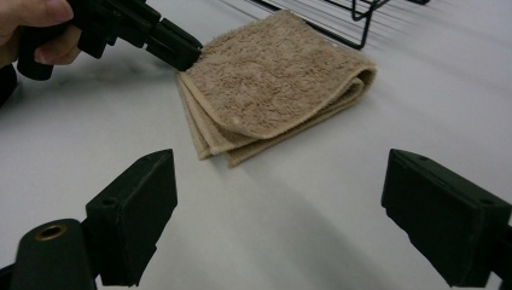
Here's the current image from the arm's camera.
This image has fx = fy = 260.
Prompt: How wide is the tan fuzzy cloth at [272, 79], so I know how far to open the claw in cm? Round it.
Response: 13

